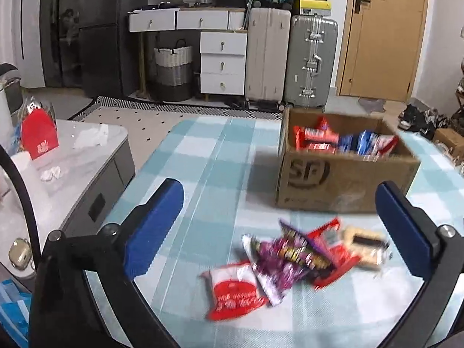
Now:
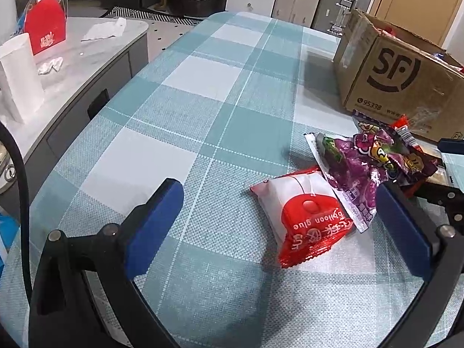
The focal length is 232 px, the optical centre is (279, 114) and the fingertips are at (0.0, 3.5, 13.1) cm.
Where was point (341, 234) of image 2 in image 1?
[251, 306]
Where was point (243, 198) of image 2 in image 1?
[198, 280]
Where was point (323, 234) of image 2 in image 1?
[237, 304]
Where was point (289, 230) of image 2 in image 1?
[217, 299]
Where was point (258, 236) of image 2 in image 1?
[205, 303]
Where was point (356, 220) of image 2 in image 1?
[272, 296]
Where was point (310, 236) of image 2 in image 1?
[227, 304]
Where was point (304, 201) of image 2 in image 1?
[228, 284]
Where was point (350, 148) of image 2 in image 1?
[270, 250]
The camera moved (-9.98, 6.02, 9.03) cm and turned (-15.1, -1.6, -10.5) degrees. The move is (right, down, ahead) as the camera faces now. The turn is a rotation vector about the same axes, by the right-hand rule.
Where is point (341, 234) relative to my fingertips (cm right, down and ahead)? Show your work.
Same point in image 1: (251, 306)
Lens distortion: too large to triangulate
Estimated depth ~ 14.7 cm
Right of the camera ~ 4.4 cm
Down from the camera ~ 8.7 cm
Offset = (right, down, depth) - fingertips = (4.4, 8.7, 14.7) - (0.0, 3.5, 13.1) = (4.4, 5.2, 1.6) cm
Between the fingers? no
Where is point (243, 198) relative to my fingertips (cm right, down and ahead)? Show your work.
Same point in image 1: (198, 280)
Lens distortion: too large to triangulate
Estimated depth ~ 18.2 cm
Right of the camera ~ -3.0 cm
Down from the camera ~ 7.0 cm
Offset = (right, down, depth) - fingertips = (-3.0, 7.0, 18.2) - (0.0, 3.5, 13.1) = (-3.0, 3.5, 5.1) cm
Between the fingers? no
